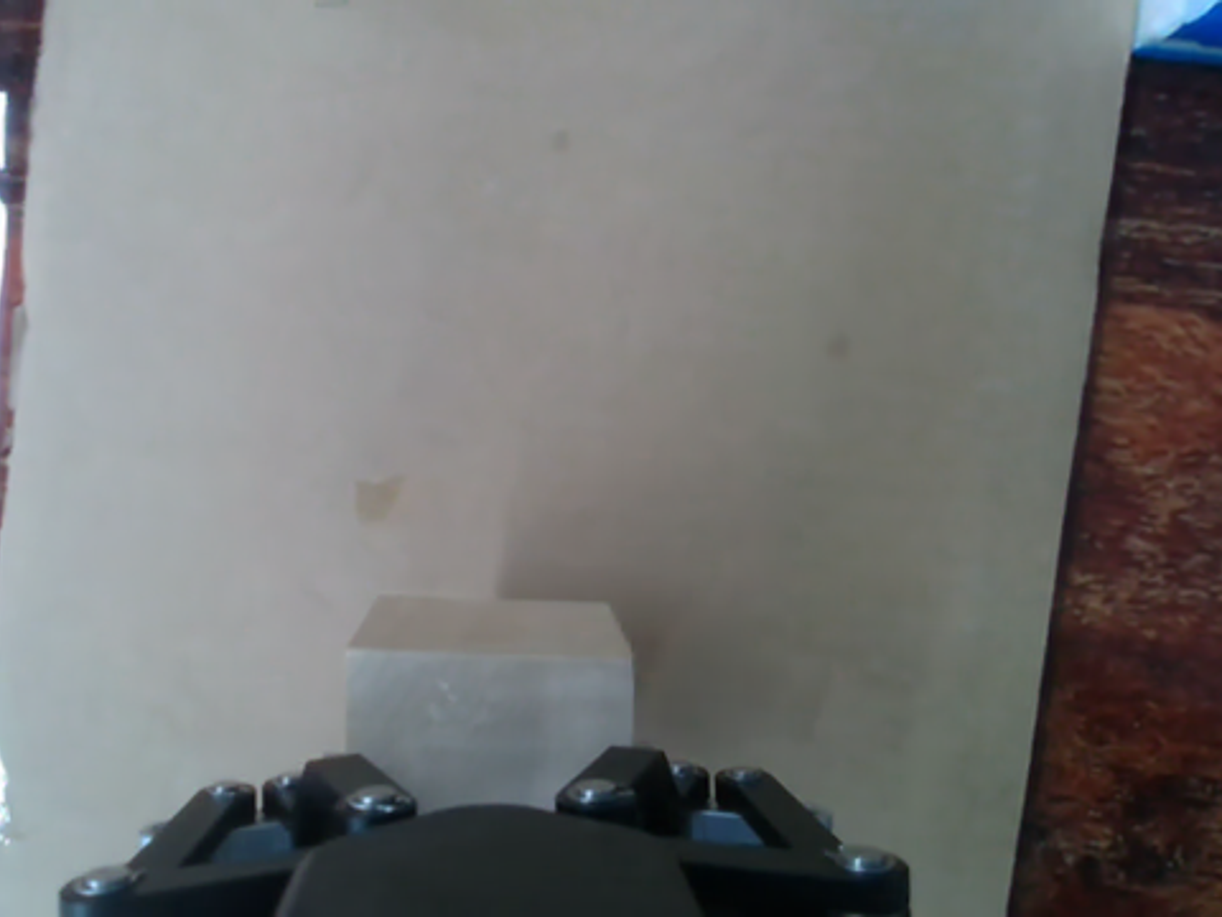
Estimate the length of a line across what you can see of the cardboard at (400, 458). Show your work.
Real size ~ 29.2 cm
Edges: (11, 458), (1070, 458)
Apparent size = 1070 - 11 = 1059 px
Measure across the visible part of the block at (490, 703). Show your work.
Real size ~ 4.6 cm
Edges: (344, 703), (632, 703)
Apparent size = 632 - 344 = 288 px
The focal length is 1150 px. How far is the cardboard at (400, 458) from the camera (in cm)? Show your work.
Depth = focal length * real size / apparent size = 1150 * 29.2 / 1059 = 31.7 cm
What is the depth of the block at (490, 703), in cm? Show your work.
Depth = focal length * real size / apparent size = 1150 * 4.6 / 288 = 18.4 cm
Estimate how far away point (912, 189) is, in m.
0.31
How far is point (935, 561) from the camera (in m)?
0.32
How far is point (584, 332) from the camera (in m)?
0.31
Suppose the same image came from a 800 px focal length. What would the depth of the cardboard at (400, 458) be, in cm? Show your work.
Depth = focal length * real size / apparent size = 800 * 29.2 / 1059 = 22.1 cm
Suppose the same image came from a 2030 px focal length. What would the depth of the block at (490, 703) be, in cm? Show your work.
Depth = focal length * real size / apparent size = 2030 * 4.6 / 288 = 32.4 cm
